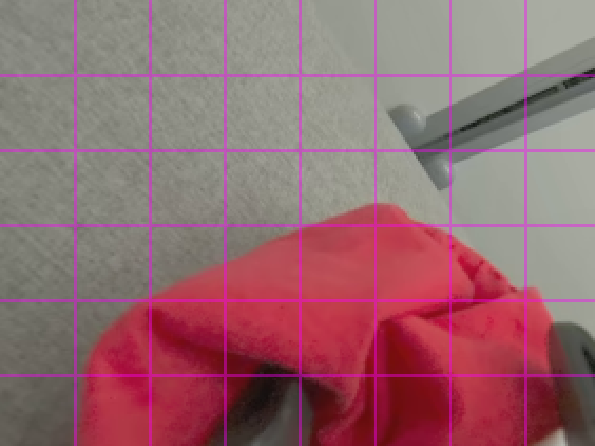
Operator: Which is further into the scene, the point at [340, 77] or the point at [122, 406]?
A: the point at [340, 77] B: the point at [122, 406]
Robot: A
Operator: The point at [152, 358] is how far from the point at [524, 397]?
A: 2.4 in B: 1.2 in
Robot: A
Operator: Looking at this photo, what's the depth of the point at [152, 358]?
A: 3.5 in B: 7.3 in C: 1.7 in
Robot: A
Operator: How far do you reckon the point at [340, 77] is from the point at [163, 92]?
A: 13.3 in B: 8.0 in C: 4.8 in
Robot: C
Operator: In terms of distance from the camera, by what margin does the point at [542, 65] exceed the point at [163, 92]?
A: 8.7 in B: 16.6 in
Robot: B
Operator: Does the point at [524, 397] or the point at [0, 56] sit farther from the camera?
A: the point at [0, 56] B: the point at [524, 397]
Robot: A
